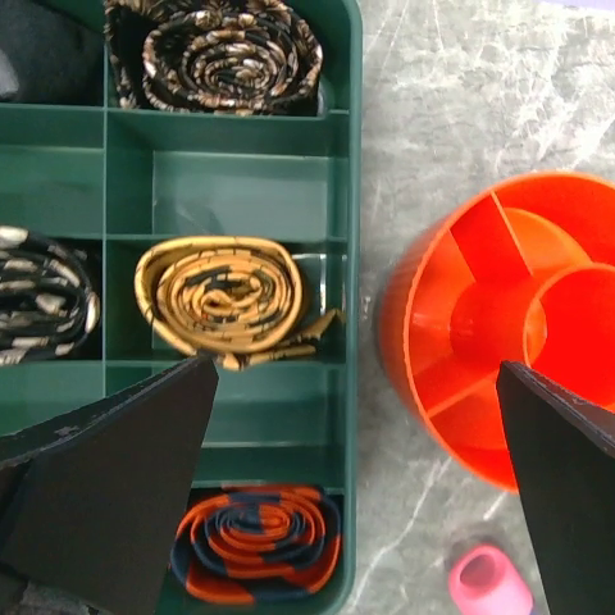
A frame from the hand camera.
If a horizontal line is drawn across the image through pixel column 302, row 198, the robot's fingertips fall below it.
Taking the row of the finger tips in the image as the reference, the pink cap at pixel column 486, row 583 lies below it.
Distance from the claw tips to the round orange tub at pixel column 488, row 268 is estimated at 14.1 centimeters.
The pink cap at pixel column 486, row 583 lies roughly 21.2 centimeters from the fingertips.
